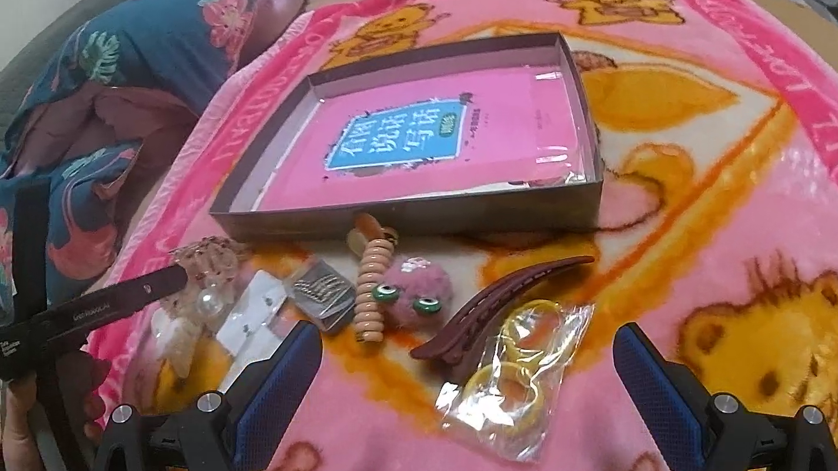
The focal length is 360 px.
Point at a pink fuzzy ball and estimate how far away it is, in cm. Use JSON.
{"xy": [419, 279], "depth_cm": 18.6}
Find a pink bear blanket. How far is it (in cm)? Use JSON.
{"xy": [765, 236], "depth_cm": 17.6}
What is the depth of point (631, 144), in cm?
25.3
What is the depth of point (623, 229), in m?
0.211
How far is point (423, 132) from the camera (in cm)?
30.3
